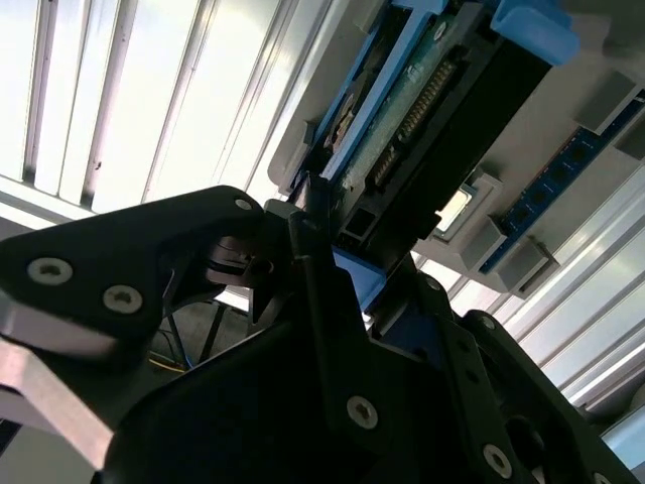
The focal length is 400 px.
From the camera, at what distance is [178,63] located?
0.236 meters

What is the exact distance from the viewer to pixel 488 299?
32.4cm

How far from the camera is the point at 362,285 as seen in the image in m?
0.124

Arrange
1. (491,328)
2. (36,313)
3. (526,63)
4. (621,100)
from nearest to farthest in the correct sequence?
(36,313) < (526,63) < (491,328) < (621,100)

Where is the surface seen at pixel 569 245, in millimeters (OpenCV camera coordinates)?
(185, 4, 294)

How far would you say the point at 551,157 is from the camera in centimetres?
24.9

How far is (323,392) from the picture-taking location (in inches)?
2.54

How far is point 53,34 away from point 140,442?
265 millimetres

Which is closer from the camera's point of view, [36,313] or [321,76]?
[36,313]

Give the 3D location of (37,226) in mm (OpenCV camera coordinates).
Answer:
(-213, -10, 297)

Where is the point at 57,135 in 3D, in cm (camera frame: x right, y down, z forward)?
(-17.4, -6.9, 26.2)

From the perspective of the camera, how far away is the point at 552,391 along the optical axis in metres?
0.098

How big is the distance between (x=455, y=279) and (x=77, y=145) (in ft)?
0.949

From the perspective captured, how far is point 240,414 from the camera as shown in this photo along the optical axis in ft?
0.207

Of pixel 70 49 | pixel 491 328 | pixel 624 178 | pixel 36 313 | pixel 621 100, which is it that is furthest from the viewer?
pixel 624 178

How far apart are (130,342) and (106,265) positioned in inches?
0.67

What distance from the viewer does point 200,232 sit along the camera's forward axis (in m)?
0.093

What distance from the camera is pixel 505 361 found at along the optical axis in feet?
0.348

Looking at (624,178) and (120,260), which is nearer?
(120,260)

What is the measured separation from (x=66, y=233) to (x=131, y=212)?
0.050 feet

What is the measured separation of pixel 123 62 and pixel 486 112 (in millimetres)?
223

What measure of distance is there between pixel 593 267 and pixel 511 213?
9.8cm

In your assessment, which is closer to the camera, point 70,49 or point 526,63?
point 526,63
